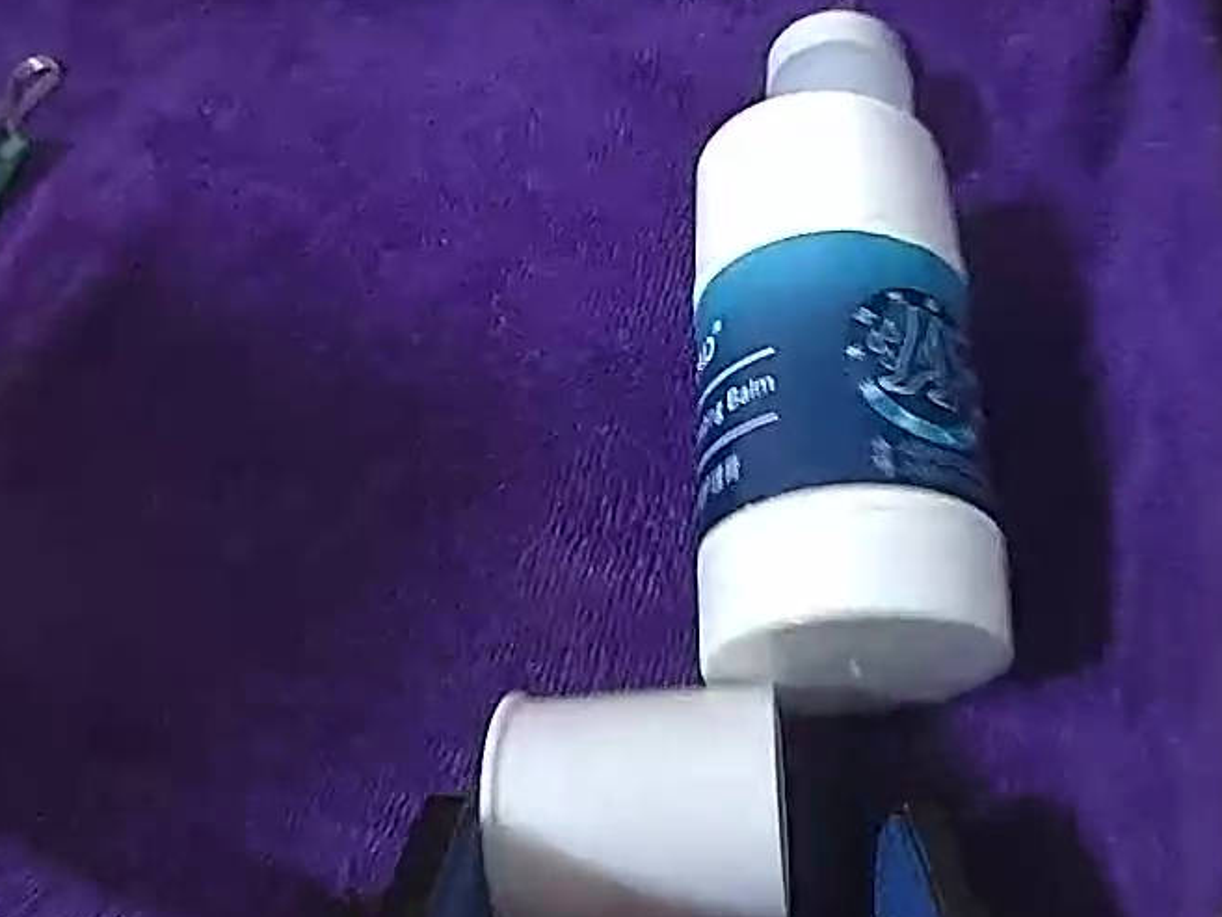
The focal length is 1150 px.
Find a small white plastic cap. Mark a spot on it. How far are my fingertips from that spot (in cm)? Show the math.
Where the fingertips would meet: pixel (695, 856), depth ≈ 12.9 cm
Small white plastic cap: pixel (637, 811), depth ≈ 11.6 cm
Forward = object depth - fingertip depth = 11.6 - 12.9 = -1.3 cm
Right of the fingertips ≈ -0.6 cm
Down from the fingertips ≈ -0.8 cm
Total distance = √(forward² + right² + down²) = √((-1.3)² + (-0.6)² + (-0.8)²) = 1.6 cm
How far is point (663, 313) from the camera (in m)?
0.175
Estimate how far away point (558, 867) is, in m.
0.116
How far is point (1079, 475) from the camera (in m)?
0.151
